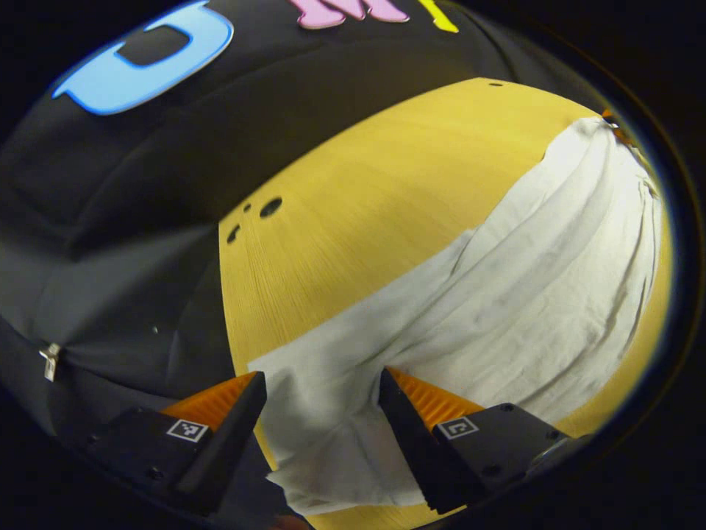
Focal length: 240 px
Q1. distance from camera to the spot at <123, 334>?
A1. 28.5 centimeters

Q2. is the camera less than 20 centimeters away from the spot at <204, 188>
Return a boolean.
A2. False

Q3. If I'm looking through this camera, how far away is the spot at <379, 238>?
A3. 25.4 centimeters

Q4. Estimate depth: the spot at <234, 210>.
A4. 51.2 centimeters

